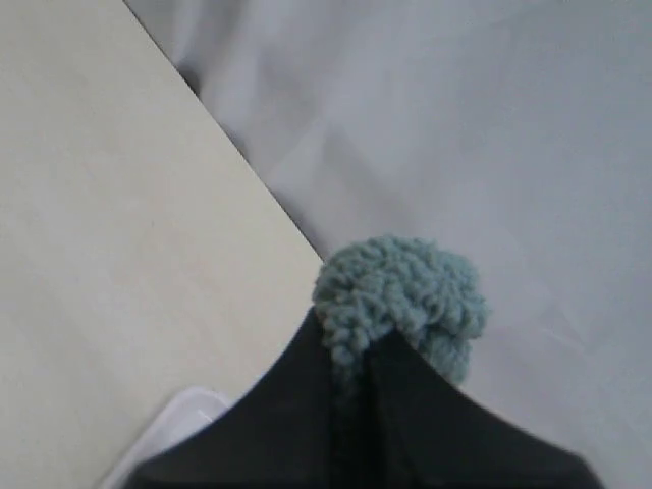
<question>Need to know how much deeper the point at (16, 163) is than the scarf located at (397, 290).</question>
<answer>Around 12 in</answer>
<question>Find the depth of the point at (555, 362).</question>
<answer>Around 18 in</answer>
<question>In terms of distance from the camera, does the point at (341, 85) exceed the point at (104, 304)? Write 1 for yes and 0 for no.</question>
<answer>1</answer>
